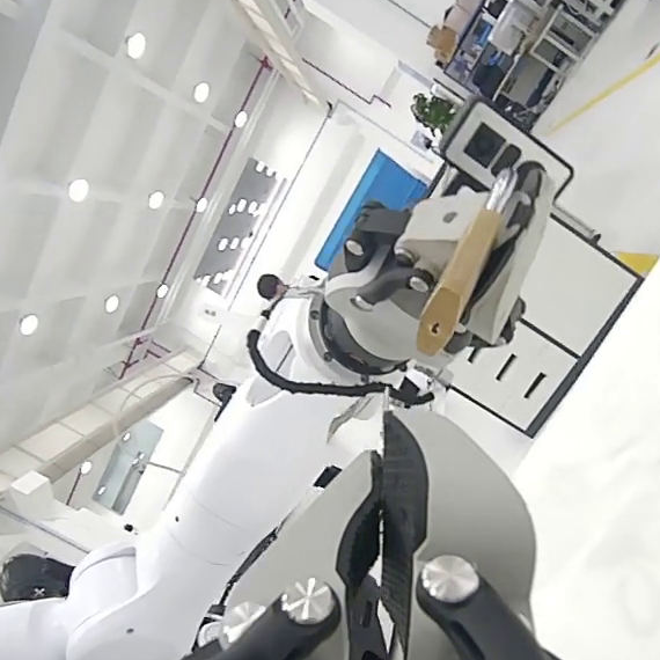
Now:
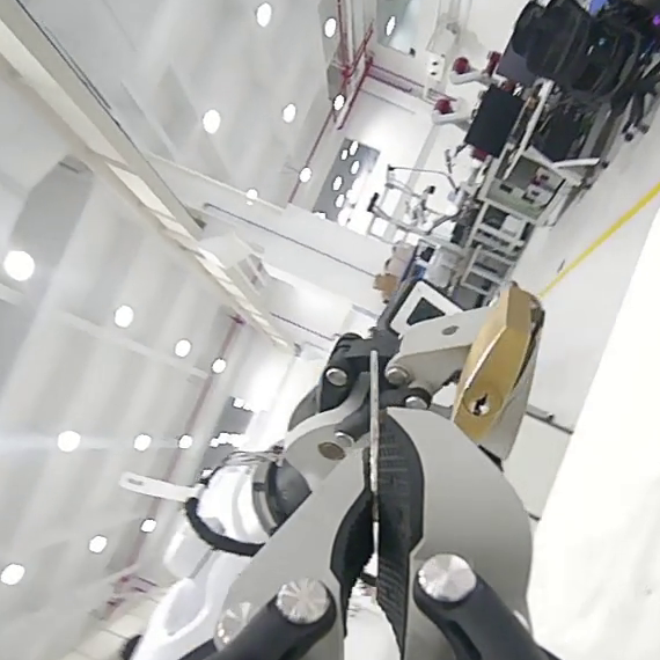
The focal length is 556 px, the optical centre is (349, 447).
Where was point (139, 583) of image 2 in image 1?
[153, 347]
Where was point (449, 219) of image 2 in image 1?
out of view
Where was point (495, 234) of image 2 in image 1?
out of view
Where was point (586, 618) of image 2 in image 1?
[606, 475]
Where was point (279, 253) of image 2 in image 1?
out of view
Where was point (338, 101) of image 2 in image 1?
out of view
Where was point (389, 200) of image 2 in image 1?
out of view
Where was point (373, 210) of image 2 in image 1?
out of view
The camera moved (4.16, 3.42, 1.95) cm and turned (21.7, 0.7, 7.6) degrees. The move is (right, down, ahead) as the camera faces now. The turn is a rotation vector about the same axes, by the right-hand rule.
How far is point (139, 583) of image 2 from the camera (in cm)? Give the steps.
In image 1: (153, 347)
Lens distortion: small
Corrected for the turn = (153, 347) rotated by (-21.7, -0.7, -7.6) degrees = (145, 588)
Shift in x = 145 - 139 = 6 px, too small to triangulate
Depth by eye ≈ 639.2 cm
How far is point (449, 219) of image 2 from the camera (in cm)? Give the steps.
In image 1: out of view, so can't triangulate
Depth by eye ≈ 608.2 cm
